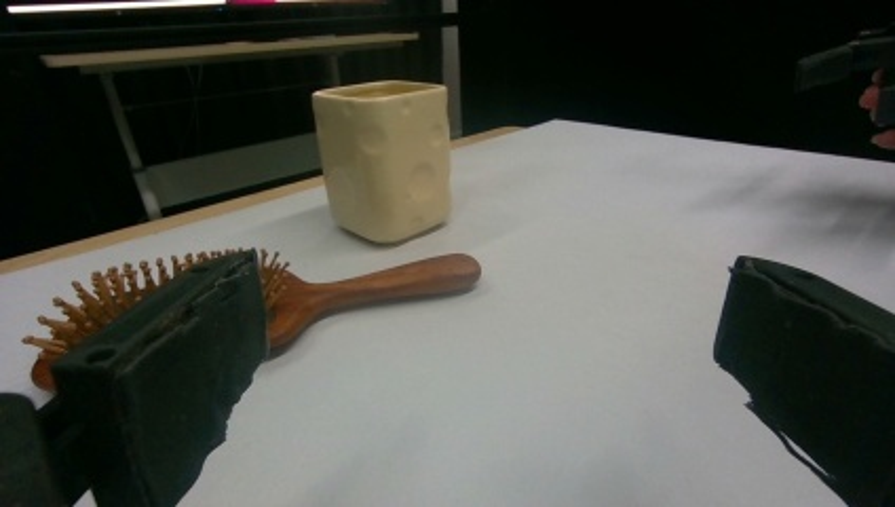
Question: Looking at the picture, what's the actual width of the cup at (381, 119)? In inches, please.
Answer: 3.9 in, roughly.

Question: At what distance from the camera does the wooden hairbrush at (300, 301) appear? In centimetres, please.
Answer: Around 26.0 cm.

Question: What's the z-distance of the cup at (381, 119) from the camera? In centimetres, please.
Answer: Looks like 30.9 cm.

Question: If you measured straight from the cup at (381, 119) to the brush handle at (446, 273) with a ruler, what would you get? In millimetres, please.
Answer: That's roughly 115 mm.

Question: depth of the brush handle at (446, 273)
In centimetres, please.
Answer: The depth is 28.3 cm.

